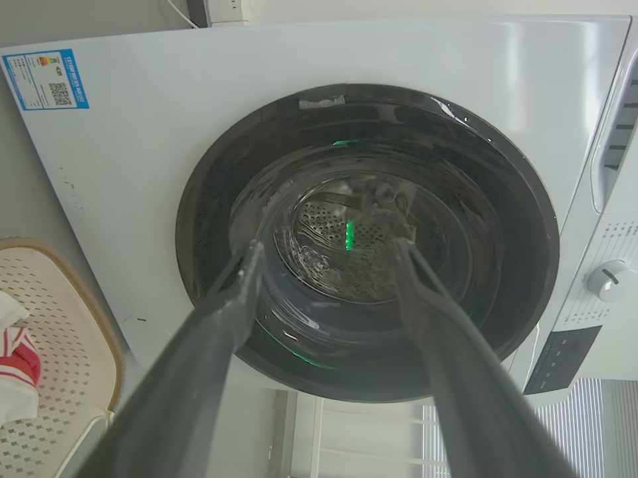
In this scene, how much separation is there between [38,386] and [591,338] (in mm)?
880

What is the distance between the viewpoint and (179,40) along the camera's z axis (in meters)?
0.367

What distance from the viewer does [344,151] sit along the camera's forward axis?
376 mm

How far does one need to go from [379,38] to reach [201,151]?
25.6cm

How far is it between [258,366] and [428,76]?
499 mm

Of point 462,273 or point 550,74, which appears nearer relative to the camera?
point 550,74

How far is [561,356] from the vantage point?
1.803 feet

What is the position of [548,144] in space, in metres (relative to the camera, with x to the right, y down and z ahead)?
(0.256, -0.106, 0.344)

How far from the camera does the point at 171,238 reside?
0.512 metres

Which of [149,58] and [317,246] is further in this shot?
[317,246]

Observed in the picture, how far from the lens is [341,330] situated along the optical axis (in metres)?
0.562

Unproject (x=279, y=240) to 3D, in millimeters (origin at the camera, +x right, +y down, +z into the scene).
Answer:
(-62, 2, 522)

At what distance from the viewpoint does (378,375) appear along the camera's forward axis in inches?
20.88

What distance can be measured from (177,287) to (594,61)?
63.5 cm

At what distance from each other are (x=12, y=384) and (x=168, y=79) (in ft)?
1.475

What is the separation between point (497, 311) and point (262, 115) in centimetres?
39.4

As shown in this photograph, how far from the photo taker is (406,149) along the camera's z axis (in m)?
0.357

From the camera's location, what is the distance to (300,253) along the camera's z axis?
542 millimetres

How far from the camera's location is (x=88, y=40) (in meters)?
0.391

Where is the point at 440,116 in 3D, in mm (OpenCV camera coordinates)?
(125, -127, 326)
